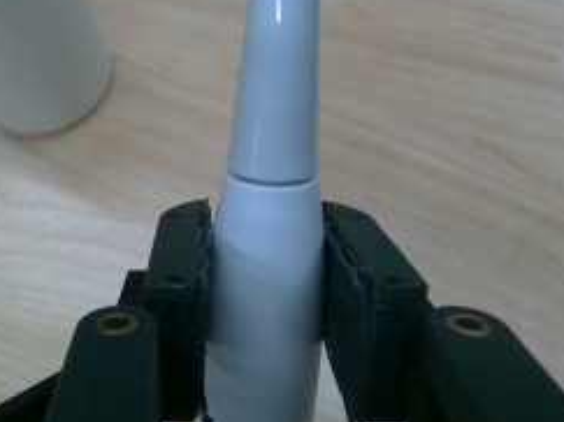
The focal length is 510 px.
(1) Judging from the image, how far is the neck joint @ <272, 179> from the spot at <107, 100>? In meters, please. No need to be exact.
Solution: Approximately 0.19m.
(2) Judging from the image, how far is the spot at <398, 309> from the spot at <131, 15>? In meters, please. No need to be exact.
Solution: Approximately 0.25m.
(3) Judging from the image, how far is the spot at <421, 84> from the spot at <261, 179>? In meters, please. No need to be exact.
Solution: Approximately 0.19m.
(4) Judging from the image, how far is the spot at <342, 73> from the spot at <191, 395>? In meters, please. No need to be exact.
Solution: Approximately 0.20m.
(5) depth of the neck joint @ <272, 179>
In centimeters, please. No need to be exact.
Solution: Looks like 9cm.
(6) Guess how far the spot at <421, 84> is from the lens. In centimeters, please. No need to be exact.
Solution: That's 25cm.
